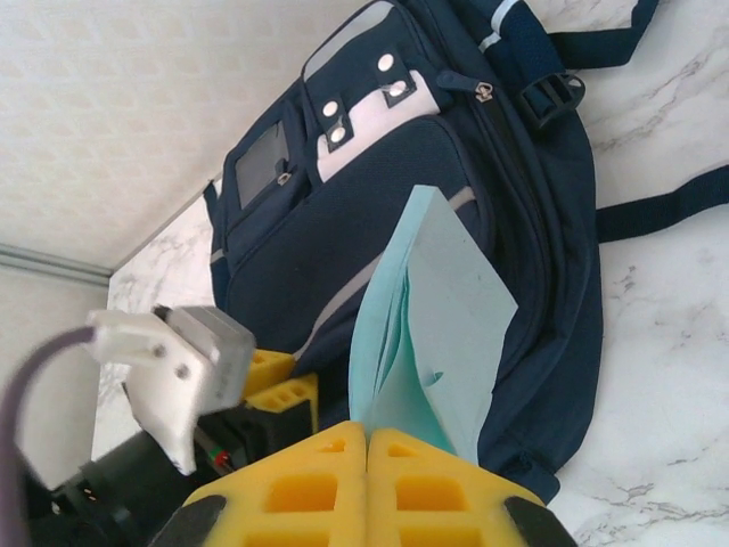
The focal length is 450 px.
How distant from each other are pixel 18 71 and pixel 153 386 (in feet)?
1.546

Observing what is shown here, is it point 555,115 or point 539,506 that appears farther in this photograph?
point 555,115

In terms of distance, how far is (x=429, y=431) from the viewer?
0.401 ft

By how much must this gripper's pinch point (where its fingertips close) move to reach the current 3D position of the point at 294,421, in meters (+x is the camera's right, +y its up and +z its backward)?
(-0.041, -0.047, -0.164)

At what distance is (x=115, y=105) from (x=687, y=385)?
63.0 centimetres

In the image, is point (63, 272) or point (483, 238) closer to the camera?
point (483, 238)

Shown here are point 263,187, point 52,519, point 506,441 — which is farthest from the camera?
point 263,187

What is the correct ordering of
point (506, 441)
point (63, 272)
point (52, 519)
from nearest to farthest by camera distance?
point (52, 519)
point (506, 441)
point (63, 272)

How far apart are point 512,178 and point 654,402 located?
14.9 cm

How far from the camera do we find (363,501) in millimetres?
62

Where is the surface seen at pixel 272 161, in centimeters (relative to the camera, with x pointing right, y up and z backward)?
(-9.1, 11.5, -44.7)

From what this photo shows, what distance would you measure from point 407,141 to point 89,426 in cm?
80.6

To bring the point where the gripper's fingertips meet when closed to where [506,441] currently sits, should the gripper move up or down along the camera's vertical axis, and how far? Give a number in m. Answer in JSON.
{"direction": "down", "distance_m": 0.060}

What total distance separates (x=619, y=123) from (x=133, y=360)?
0.323m

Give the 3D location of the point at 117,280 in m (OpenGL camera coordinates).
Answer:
(-0.468, -0.007, -0.847)

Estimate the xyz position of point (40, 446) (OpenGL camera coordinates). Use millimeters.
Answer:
(-540, -282, -741)

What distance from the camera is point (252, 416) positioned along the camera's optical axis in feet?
0.801

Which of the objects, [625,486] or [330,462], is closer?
[330,462]

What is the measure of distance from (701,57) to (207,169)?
604 mm

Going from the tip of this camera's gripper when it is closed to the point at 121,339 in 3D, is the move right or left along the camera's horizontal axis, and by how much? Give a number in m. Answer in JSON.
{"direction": "left", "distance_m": 0.109}

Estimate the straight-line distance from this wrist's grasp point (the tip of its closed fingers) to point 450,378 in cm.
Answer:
4.8

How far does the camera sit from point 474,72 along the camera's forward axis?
0.316 meters

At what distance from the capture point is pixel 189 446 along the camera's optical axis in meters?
0.215

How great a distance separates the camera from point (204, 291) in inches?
24.28

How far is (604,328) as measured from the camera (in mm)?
275

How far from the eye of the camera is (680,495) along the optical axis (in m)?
0.233

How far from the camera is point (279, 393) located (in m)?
0.271
